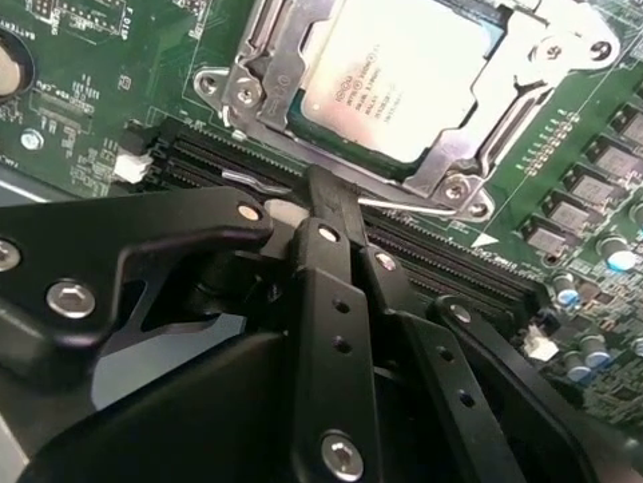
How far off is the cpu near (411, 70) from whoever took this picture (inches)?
5.7 in.
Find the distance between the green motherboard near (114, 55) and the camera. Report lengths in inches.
The camera is 6.3 in from the green motherboard near (114, 55).
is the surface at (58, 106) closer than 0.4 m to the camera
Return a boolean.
true
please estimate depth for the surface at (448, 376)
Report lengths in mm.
Roughly 92 mm.
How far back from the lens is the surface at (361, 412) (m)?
It's 0.074 m away.
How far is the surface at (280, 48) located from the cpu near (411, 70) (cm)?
Straight line: 3.7 cm.
